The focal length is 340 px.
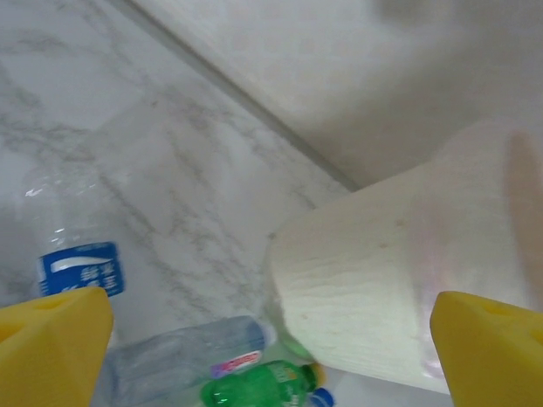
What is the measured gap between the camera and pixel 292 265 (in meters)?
0.415

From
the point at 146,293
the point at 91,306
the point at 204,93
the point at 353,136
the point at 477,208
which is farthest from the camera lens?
the point at 353,136

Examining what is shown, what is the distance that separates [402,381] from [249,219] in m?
0.260

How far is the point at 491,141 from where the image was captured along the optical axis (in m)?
0.276

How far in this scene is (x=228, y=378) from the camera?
351 mm

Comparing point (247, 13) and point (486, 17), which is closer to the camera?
point (486, 17)

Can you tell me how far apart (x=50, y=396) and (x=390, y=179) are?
364mm

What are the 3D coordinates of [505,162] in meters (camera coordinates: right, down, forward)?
(0.176, -0.031, 0.257)

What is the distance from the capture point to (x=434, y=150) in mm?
552

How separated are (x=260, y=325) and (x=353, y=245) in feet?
0.487

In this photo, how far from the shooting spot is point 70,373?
0.078 metres

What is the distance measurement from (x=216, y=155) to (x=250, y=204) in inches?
3.20

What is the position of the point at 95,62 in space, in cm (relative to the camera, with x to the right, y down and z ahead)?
(-20.3, -16.3, 38.7)

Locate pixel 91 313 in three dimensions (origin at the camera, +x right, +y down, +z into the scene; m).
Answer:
(-0.046, 0.028, 0.086)

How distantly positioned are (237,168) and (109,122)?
0.567ft

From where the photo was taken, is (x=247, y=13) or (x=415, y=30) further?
(x=247, y=13)

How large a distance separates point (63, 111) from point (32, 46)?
0.073 m

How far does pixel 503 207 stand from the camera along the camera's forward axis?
23.7 cm

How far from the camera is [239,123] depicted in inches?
19.92

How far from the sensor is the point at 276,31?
0.440 meters

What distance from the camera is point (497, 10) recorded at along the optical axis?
35.6 centimetres

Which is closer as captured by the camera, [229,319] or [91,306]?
[91,306]

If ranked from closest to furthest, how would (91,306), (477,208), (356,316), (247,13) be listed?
(91,306), (477,208), (356,316), (247,13)
